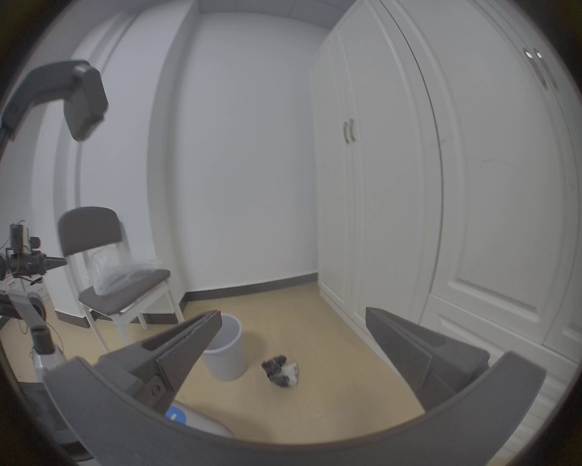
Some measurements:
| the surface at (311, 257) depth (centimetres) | 135.4 |
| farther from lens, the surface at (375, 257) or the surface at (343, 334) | surface at (343, 334) |
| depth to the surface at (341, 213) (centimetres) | 81.1 |
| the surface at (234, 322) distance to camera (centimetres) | 62.1 |
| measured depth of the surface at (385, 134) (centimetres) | 46.3 |
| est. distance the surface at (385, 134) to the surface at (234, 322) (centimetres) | 98.4 |
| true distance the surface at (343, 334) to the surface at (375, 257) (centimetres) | 50.3 |
